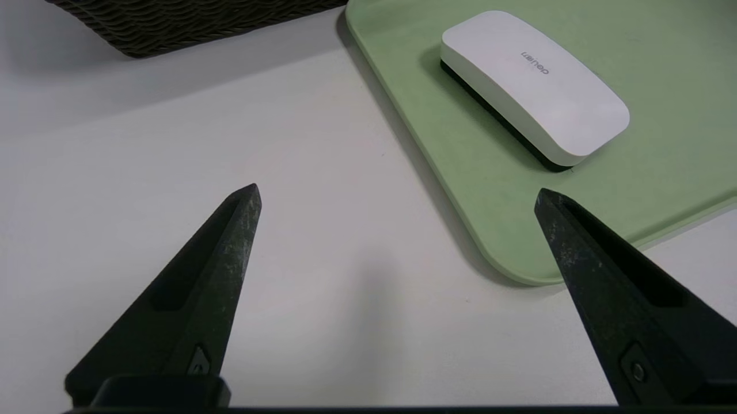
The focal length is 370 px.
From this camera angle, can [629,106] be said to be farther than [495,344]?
Yes

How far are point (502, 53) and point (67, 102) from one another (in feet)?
1.01

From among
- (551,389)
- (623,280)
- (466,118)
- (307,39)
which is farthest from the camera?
(307,39)

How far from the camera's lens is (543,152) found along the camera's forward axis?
22.9cm

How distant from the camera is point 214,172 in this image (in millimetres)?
239

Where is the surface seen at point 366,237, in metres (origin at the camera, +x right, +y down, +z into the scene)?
(-0.001, 0.017, 0.219)

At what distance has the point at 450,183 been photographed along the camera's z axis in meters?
0.23

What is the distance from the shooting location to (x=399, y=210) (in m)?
0.23

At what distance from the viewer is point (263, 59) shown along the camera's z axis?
0.29 m

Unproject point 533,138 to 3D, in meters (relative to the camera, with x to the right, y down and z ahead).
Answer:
(0.103, -0.044, 0.229)

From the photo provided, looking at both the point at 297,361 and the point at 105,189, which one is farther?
the point at 105,189

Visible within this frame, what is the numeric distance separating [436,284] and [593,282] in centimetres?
12.0

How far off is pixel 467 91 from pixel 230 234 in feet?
0.73

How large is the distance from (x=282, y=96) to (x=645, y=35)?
295 millimetres

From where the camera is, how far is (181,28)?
0.27 metres

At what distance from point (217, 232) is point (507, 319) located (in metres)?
0.16

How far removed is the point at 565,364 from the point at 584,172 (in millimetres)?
121

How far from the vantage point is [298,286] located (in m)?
0.21

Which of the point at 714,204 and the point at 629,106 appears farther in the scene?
the point at 629,106

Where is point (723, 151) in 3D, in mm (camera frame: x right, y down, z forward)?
(238, -39, 246)

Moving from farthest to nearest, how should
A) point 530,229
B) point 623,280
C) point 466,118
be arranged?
point 466,118
point 530,229
point 623,280

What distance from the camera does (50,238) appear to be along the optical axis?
217mm

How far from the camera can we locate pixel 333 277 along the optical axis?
0.21 m
